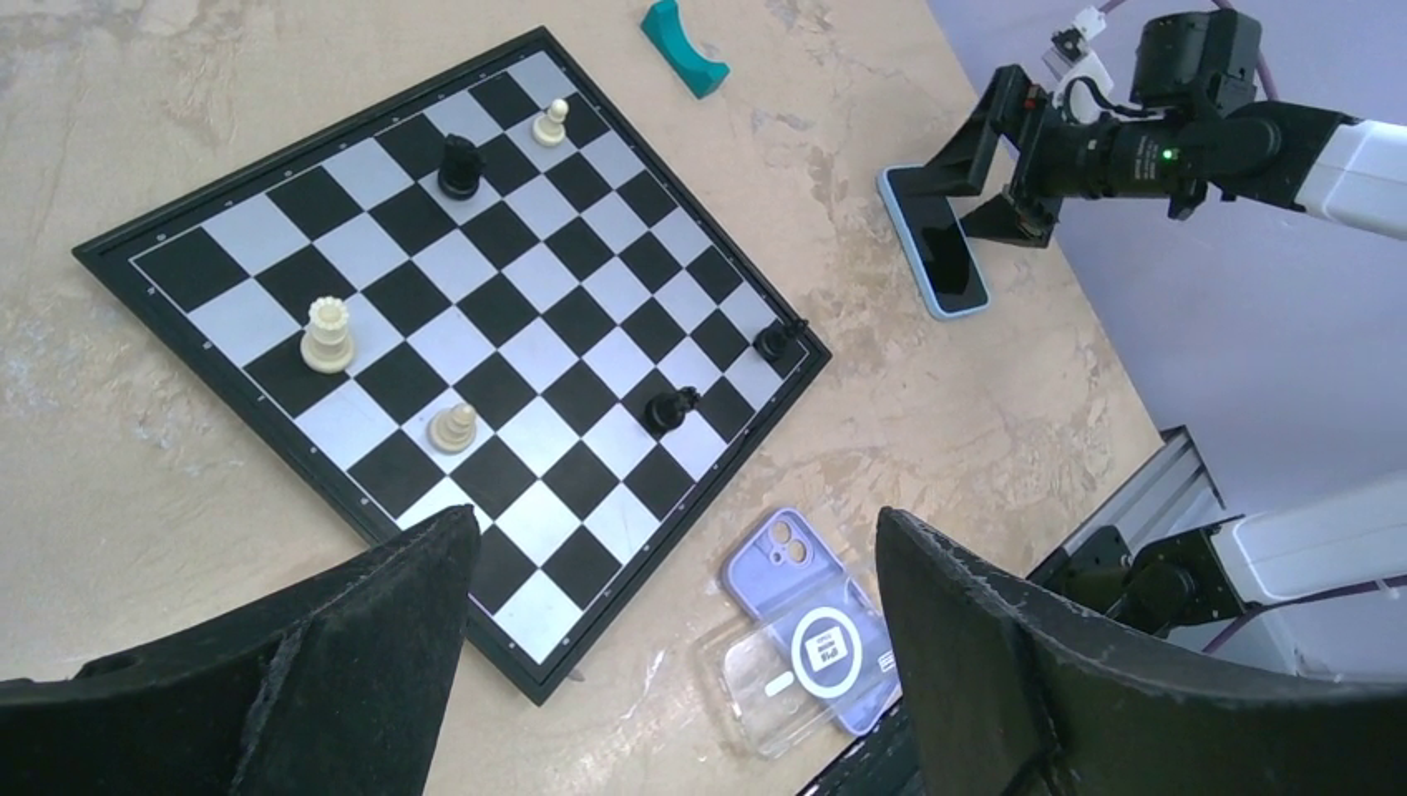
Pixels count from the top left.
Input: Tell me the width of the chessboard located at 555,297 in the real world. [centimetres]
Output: Close to 31.4 cm.
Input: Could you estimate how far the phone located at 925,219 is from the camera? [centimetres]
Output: The phone located at 925,219 sits about 65.6 cm away.
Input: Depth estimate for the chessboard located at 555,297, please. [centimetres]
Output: Around 44.2 cm.
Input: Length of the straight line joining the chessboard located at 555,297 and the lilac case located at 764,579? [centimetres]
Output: The distance is about 22.9 cm.
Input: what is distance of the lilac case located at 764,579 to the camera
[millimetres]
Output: Depth: 477 mm.
